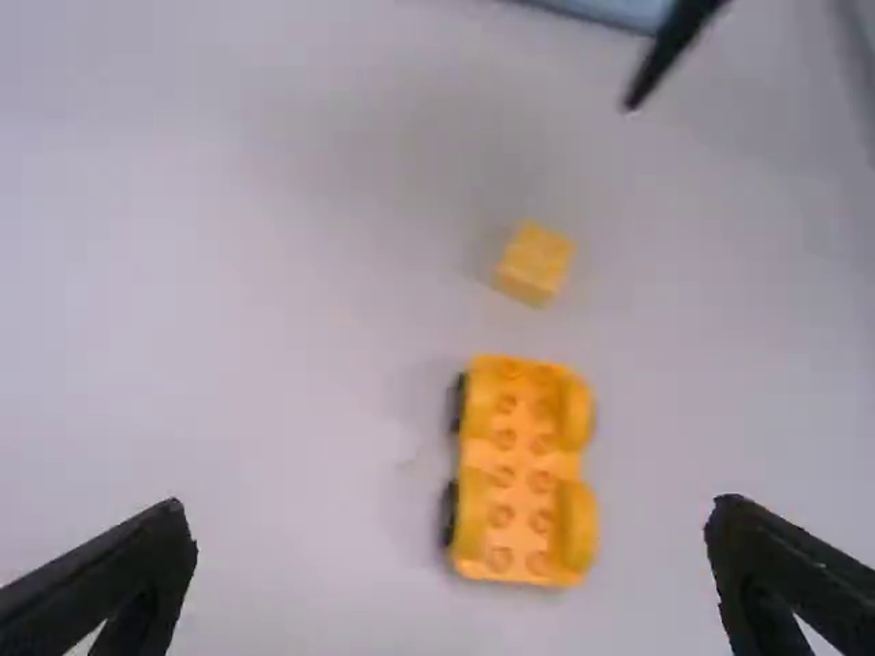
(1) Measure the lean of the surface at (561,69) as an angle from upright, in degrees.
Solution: approximately 90 deg
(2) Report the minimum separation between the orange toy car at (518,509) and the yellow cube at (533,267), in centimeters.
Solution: approximately 4 centimetres
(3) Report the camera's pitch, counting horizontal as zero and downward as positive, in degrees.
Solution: approximately 61 deg
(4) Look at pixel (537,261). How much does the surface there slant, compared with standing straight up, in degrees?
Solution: approximately 87 deg
